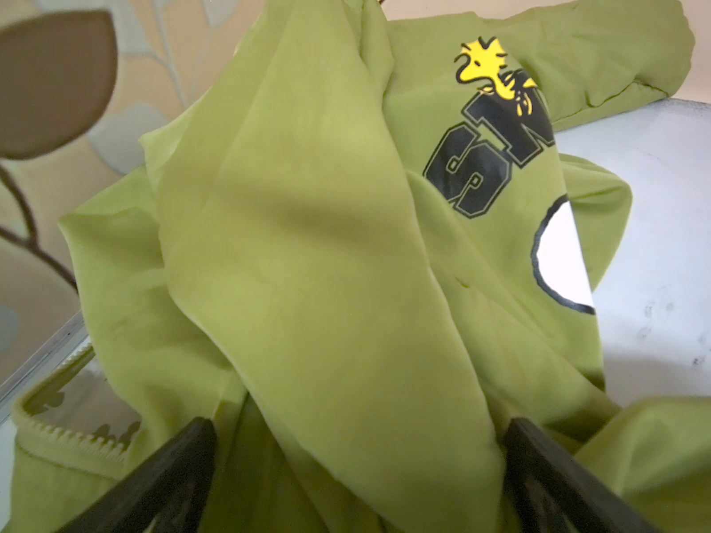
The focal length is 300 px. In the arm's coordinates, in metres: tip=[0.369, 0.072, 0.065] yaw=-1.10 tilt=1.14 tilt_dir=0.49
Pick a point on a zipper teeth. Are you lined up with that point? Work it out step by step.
Zipper teeth: at (102, 447)
Going straight down, the gripper lands at: (362, 464)
Gap right in the picture ~ -0.092 m
Gap up in the picture ~ 0.001 m
Picture right, in the arm's axes = (cos(yaw), sin(yaw)) = (cos(-1.10), sin(-1.10)) = (0.454, -0.891)
Picture up, in the arm's axes = (-sin(yaw), cos(yaw)) = (0.891, 0.454)
Move = gap right * picture right + gap up * picture up = -0.092 * (0.454, -0.891) + 0.001 * (0.891, 0.454) = (-0.041, 0.082) m
Goal = tip + move = (0.369, 0.072) + (-0.041, 0.082) = (0.328, 0.154) m
Distance to move = sqrt((-0.041)**2 + 0.082**2) = 0.092 m
Lined up (within 0.02 m)? 0.092 >= 0.02, so no
